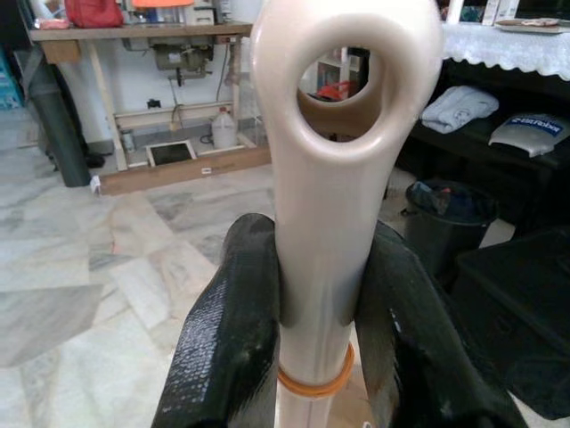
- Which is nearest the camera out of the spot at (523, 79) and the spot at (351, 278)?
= spot at (351, 278)
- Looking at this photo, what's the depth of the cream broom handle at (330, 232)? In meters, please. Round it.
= 0.07
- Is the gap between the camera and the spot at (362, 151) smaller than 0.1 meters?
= yes
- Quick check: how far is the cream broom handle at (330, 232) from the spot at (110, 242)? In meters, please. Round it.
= 1.45
